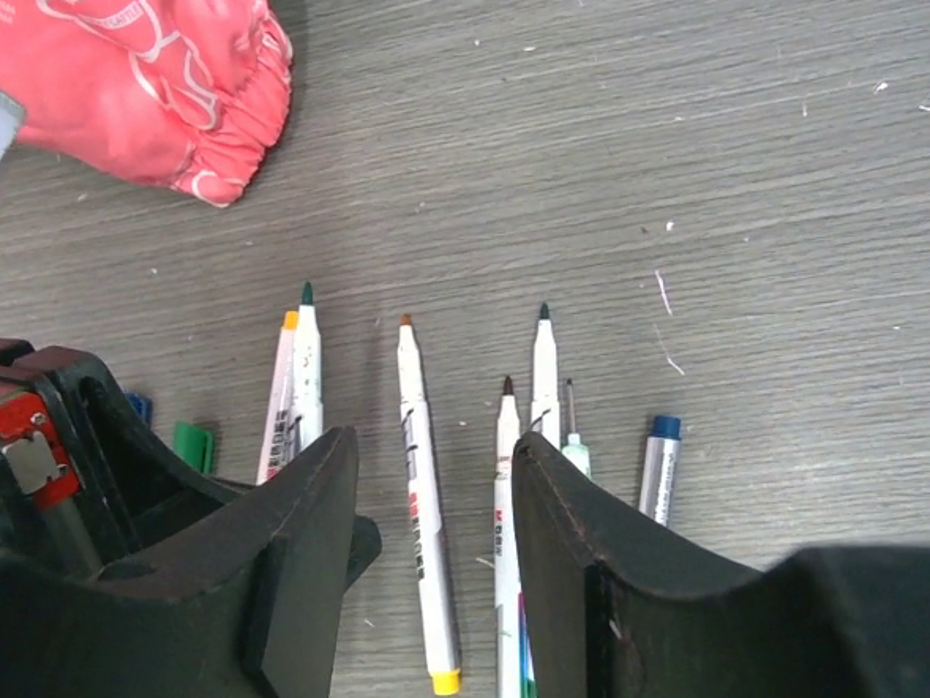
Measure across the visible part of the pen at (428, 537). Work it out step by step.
True span ≈ 13.2 cm
Edges: (404, 316), (446, 696)
Apparent span = √((446 − 404)² + (696 − 316)²) = 382 px
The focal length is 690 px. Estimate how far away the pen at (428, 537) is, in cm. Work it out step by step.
Depth = focal length × true span / apparent span = 690 × 13.2 / 382 = 23.8 cm
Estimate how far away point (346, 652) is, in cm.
24.5
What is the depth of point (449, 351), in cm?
25.4
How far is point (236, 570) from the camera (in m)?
0.072
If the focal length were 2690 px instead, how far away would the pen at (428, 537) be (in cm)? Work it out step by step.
Depth = focal length × true span / apparent span = 2690 × 13.2 / 382 = 93.0 cm
